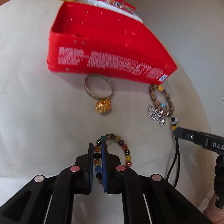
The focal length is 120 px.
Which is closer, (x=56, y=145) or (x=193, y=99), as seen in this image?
(x=56, y=145)

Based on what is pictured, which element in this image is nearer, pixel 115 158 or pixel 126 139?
pixel 115 158

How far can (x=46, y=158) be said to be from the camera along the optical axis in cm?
10.4

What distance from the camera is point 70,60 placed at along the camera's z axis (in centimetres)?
14.5

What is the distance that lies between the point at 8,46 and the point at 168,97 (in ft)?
1.19

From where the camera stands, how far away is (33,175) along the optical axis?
88 mm

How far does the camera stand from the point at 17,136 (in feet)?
0.32

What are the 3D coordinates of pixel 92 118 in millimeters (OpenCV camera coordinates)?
(-25, 9, 150)

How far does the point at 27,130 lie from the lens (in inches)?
4.17

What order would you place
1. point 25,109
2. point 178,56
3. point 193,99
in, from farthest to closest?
point 178,56 > point 193,99 > point 25,109

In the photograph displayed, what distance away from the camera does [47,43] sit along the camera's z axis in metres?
0.17

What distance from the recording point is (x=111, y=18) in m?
0.27

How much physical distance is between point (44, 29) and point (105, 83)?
8.25 inches

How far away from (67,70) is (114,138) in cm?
12.2

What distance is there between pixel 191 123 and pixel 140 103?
0.20 meters

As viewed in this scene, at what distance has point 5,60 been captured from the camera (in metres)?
0.12

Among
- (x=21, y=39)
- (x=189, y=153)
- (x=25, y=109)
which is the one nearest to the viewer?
(x=25, y=109)

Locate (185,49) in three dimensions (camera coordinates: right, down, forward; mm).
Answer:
(768, -626, 875)

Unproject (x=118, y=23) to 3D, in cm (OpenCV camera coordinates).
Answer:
(3.1, -27.9, 29.0)

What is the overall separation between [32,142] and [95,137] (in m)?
0.08

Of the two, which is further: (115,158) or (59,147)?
(59,147)

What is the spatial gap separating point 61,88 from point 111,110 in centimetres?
7.8

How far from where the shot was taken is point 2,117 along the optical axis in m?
0.09
